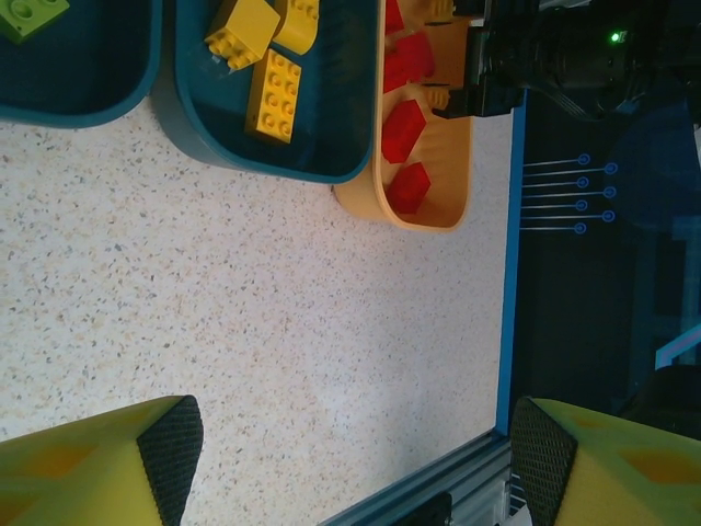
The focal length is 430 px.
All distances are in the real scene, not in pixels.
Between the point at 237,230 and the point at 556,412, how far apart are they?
11.26 inches

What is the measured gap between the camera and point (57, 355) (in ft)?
0.810

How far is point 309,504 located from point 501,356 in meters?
0.431

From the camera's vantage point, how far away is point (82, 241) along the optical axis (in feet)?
0.834

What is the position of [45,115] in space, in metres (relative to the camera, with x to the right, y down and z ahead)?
(-0.133, -0.064, 0.184)

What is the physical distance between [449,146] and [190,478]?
440 millimetres

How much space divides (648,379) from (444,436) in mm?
302

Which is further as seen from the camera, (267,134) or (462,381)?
(462,381)

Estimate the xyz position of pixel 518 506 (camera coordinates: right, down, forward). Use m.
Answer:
(0.292, 0.424, 0.732)

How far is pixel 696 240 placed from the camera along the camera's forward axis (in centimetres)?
57.9

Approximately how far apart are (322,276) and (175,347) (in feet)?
0.481

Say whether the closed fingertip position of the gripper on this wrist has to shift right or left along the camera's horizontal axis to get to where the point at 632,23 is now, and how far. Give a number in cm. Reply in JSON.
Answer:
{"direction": "right", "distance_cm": 17.7}

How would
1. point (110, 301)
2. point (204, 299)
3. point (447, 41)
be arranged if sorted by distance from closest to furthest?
point (110, 301) → point (204, 299) → point (447, 41)

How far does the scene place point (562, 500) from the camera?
0.072 meters

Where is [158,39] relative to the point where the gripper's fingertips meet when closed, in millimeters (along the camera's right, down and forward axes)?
(-100, -148, 124)

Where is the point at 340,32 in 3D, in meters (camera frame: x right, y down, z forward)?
(-0.009, -0.195, 0.359)

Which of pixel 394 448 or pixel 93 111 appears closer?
pixel 93 111

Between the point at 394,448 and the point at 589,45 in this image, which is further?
the point at 394,448

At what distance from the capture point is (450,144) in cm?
46.7

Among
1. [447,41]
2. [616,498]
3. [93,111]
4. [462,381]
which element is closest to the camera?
[616,498]

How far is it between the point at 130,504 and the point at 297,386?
325 millimetres

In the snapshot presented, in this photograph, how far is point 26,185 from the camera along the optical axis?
0.233m

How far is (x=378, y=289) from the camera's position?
18.04 inches

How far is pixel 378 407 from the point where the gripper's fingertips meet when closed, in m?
0.395

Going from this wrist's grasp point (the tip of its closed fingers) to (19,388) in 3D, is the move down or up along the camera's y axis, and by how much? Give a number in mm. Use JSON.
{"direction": "down", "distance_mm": 36}

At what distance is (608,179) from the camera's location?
655 millimetres

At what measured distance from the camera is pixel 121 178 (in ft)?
0.880
